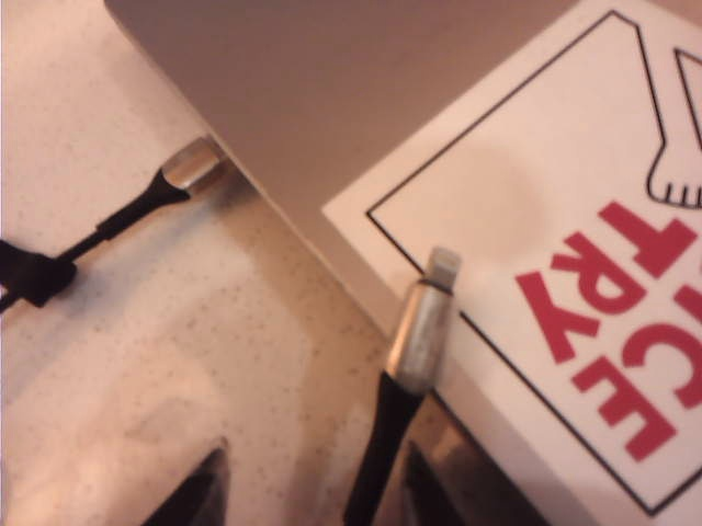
### depth of the surface at 12,484
5.1 in

### depth of the surface at 238,500
4.5 in

### depth of the surface at 11,42
8.4 in

### depth of the surface at 13,119
7.5 in

### depth of the surface at 145,292
5.7 in

### depth of the surface at 234,254
5.6 in

